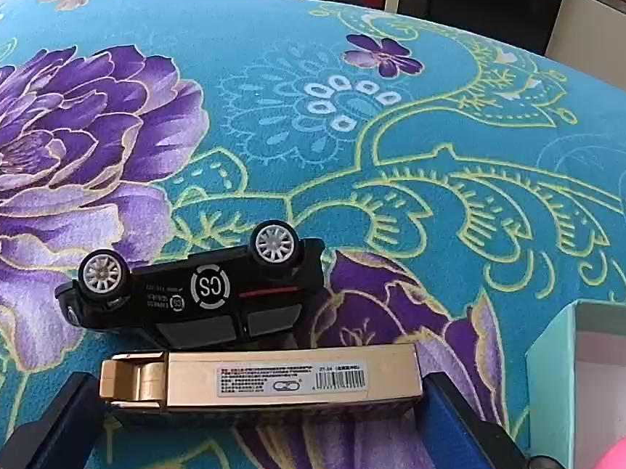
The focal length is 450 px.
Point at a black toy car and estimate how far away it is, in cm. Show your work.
Position in the image: (231, 295)
Edges: (64, 314), (321, 270)
Span in pixels = √((321 − 64)² + (314 − 270)²) = 261 px
Actual span ≈ 6.8 cm
Depth = focal length × actual span / span in pixels = 450 × 6.8 / 261 = 11.7 cm
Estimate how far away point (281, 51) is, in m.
0.22
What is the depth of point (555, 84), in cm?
21.3
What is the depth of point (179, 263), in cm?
11.1
